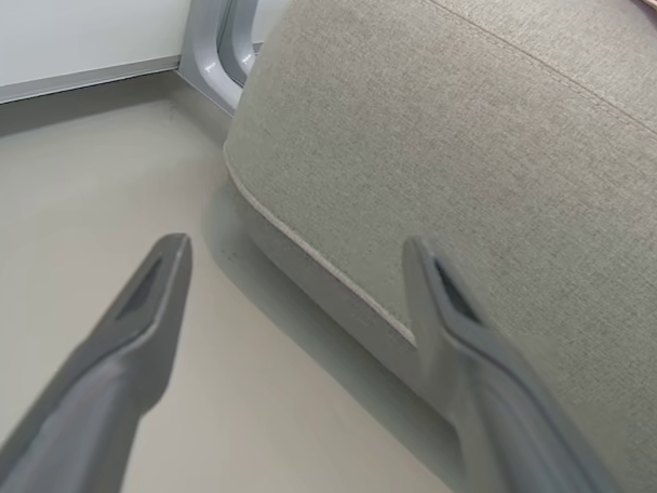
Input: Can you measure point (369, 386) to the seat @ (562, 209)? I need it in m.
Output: 0.268 m.
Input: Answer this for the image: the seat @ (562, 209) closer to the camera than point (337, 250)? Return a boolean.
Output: True
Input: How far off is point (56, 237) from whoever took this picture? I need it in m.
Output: 0.490 m.
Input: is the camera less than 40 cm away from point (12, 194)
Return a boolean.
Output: False
